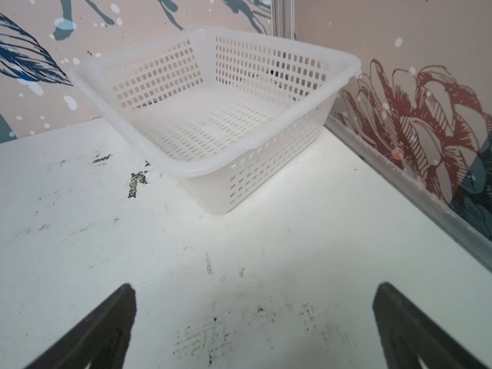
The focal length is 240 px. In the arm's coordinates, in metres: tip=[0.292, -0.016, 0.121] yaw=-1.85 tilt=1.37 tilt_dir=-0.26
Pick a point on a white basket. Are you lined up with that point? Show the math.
White basket: at (218, 165)
Where the gripper would land if lowered vertically: below the picture
Offset right in the picture ≈ -0.026 m
Offset up in the picture ≈ 0.090 m
Picture right, in the arm's axes = (cos(yaw), sin(yaw)) = (cos(-1.85), sin(-1.85)) = (-0.276, -0.961)
Picture up, in the arm's axes = (-sin(yaw), cos(yaw)) = (0.961, -0.276)
Move = offset right * picture right + offset up * picture up = -0.026 * (-0.276, -0.961) + 0.090 * (0.961, -0.276) = (0.094, 0.000) m
Goal = tip + move = (0.292, -0.016) + (0.094, 0.000) = (0.386, -0.016) m
Length of the move = sqrt(0.094^2 + 0.000^2) = 0.094 m
Lined up (within 0.02 m)? 0.094 >= 0.02, so no
